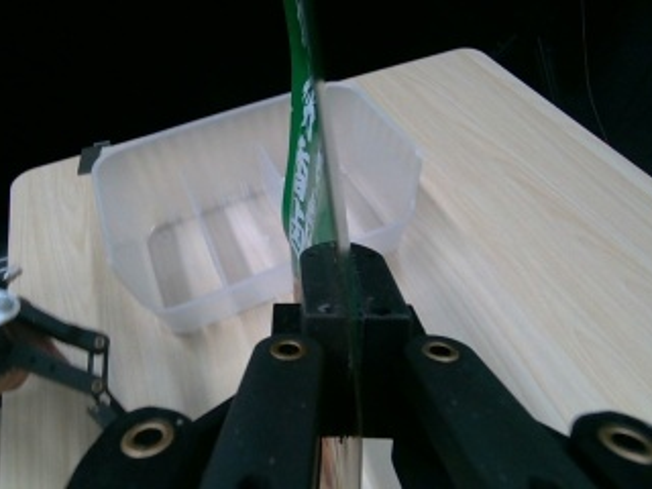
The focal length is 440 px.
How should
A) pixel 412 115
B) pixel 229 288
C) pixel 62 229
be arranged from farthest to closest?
pixel 412 115 > pixel 62 229 > pixel 229 288

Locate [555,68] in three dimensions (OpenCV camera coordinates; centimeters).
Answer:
(71.1, -55.0, 143.0)

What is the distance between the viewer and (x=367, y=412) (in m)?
0.079

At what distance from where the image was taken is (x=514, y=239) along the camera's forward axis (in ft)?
1.332

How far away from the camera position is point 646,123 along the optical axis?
1269 millimetres

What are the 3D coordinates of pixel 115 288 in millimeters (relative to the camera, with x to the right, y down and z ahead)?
(-185, 38, 375)

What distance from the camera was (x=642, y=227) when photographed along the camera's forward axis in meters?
0.414

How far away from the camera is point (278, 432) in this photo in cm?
5.3

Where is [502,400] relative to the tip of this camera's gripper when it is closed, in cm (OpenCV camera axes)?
(2.3, 1.4, -5.3)

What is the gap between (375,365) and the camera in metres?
0.077

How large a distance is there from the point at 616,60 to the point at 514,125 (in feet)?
3.433

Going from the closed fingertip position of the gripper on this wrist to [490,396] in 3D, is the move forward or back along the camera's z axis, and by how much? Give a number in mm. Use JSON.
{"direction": "back", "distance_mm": 52}

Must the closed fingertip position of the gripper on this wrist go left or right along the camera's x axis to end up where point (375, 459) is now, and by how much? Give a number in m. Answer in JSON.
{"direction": "right", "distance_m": 0.032}

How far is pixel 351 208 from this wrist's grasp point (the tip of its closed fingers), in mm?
322

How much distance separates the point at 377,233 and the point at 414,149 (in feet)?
0.228

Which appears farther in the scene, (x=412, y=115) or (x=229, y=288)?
(x=412, y=115)

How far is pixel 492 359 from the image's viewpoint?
0.334m

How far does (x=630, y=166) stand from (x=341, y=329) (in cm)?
50.0

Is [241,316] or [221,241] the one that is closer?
[241,316]

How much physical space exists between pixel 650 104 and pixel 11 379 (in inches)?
59.76

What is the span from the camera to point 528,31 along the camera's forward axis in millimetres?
1393

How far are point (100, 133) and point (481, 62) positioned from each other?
2.778 ft

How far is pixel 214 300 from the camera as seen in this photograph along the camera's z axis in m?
0.316

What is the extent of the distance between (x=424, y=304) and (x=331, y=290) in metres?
0.292

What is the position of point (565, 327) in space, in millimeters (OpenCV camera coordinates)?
(182, 63, 351)

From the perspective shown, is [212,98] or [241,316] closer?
[241,316]

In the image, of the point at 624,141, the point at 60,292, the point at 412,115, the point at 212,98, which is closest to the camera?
the point at 60,292
